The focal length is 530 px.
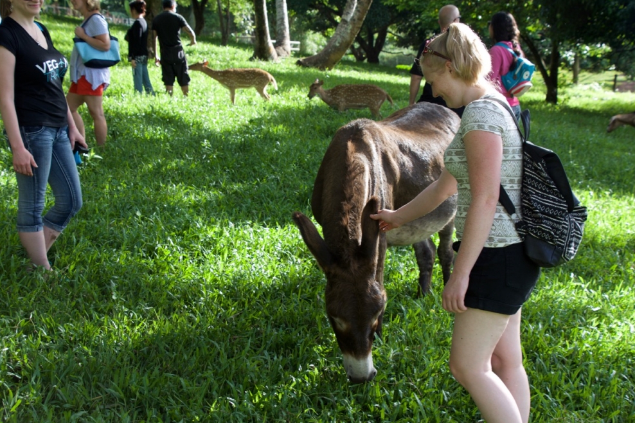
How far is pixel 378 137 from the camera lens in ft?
13.4

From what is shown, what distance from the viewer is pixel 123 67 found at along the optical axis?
14134 mm

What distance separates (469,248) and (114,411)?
219cm

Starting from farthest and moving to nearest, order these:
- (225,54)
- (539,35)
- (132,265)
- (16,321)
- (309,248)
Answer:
(539,35), (225,54), (132,265), (16,321), (309,248)

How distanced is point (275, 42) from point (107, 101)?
51.3 feet

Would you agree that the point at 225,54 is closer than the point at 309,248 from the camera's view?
No

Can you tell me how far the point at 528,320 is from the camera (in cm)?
434

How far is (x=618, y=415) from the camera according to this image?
336 cm

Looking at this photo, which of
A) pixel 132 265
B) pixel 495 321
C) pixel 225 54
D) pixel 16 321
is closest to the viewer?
pixel 495 321

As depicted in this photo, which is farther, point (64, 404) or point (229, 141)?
point (229, 141)

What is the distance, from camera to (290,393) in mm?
3351

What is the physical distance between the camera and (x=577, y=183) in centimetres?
829

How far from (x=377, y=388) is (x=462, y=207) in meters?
1.42

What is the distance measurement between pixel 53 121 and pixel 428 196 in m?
2.90

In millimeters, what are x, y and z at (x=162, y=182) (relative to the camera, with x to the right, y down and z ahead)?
(-1907, -353, 6498)

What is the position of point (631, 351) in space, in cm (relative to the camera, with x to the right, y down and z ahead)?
(240, 108, 404)

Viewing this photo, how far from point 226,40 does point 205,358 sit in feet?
93.5

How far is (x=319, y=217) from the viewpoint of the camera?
3.82 meters

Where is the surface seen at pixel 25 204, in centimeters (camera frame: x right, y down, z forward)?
(-222, -6, 401)

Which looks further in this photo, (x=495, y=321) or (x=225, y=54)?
(x=225, y=54)

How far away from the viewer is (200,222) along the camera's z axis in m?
5.48

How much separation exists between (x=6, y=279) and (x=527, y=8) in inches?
778

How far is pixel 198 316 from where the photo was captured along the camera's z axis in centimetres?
403
